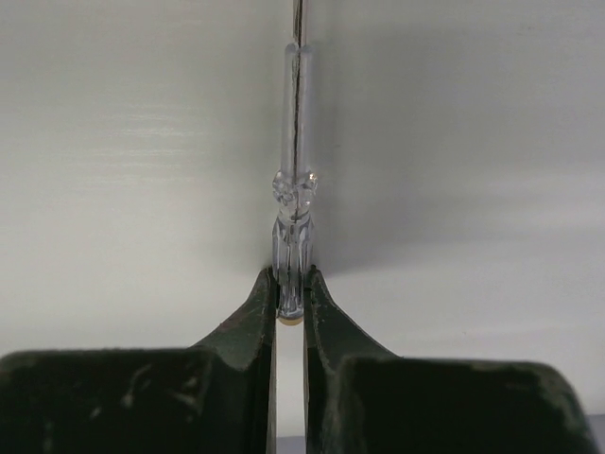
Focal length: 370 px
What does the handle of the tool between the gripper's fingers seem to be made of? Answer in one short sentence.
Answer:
It seems to be made of clear plastic.
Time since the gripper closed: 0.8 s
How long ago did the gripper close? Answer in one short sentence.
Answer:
The gripper closed 0.8 s ago.
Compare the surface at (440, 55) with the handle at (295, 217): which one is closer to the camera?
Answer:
The surface at (440, 55).
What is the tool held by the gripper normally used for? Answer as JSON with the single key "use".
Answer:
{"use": "turning screws"}
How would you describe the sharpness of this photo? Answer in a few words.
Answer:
Somewhat soft and slightly blurry.
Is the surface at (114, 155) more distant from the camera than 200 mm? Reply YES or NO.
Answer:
NO.
